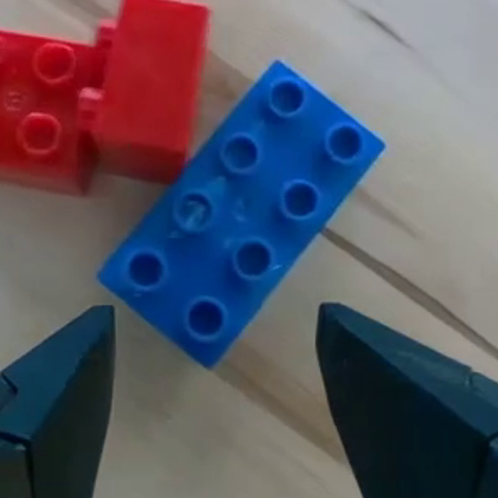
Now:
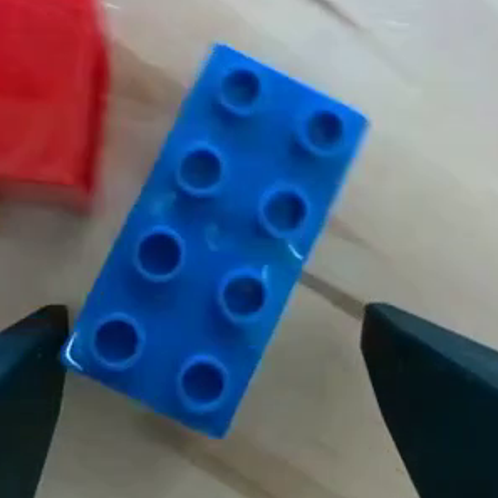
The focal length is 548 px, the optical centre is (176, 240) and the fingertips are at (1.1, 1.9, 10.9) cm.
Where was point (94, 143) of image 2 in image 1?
[191, 125]
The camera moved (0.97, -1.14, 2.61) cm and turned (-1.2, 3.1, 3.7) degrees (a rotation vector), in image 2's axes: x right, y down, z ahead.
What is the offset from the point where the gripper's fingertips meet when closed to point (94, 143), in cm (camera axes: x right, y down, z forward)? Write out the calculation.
Match in image 1: (191, 125)
Lens distortion: small
With the camera's turn undone = (191, 125) rotated by (1.2, -3.1, -3.7) degrees = (154, 113)
Parallax in x = 154 - 94 = 60 px
Pixels from centre = 154 - 176 = -22 px
Depth = (focal length × move right - pixels from centre × move ahead) / parallax = (548 × 0.97 - (-22) × 2.61) / 60 = (531.56 - (-57.42)) / 60 = 588.98 / 60 = 9.8 cm
Right of the camera = (x - centre x) × depth / focal length = (94 - 176) × 9.8 / 548 = -1.5 cm
Down from the camera = (y - centre y) × depth / focal length = (143 - 240) × 9.8 / 548 = -1.7 cm
Offset = (right, down, depth) - fingertips = (-1.5, -1.7, 9.8) - (1.1, 1.9, 10.9) = (-2.6, -3.6, -1.1) cm
If I closed now, would that point be between the fingertips? no
